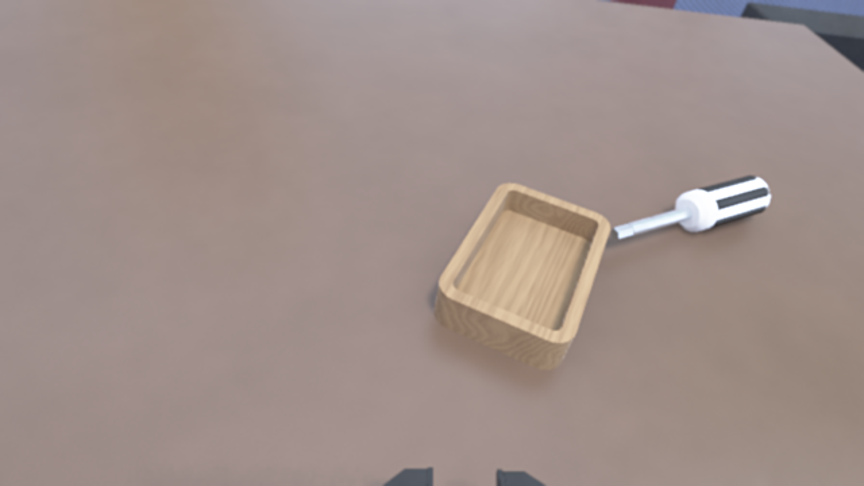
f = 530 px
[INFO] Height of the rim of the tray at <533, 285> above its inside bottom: 1.4 cm
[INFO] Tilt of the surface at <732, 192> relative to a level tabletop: 9 deg
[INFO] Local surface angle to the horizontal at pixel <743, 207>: 68 deg
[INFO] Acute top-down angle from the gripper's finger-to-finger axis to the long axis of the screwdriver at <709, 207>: 27 deg
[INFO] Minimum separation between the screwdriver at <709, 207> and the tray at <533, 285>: 0.5 cm
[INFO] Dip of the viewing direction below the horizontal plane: 44 deg
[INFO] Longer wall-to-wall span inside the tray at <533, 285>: 8.1 cm
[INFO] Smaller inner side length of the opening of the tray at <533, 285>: 5.0 cm
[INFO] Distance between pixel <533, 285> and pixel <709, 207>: 11.6 cm
